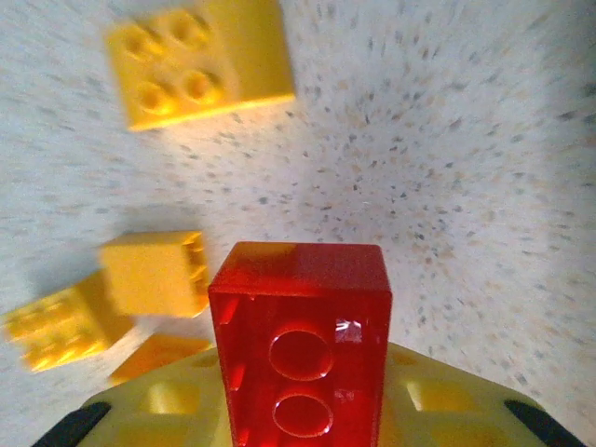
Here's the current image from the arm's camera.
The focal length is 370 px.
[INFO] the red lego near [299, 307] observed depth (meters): 0.065
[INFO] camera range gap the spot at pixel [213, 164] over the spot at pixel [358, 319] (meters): 0.075
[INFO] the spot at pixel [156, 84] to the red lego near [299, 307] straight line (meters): 0.088
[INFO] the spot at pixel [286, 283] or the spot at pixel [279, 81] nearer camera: spot at pixel [286, 283]
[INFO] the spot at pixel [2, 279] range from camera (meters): 0.184
